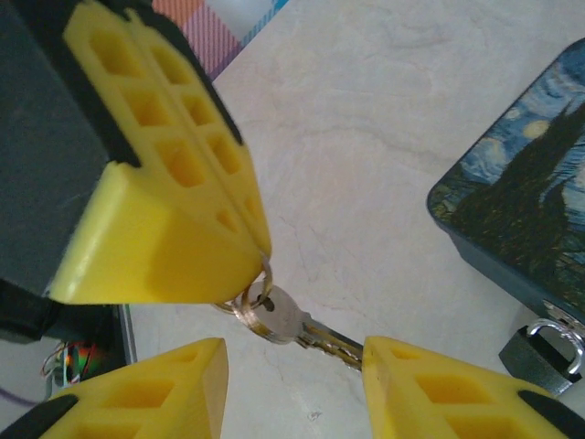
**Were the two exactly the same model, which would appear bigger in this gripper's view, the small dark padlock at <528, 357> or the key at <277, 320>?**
the key

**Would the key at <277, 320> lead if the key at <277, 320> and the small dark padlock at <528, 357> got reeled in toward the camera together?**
yes

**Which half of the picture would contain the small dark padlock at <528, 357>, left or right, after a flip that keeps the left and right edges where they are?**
right

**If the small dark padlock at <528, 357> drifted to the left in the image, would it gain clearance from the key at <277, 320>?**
no

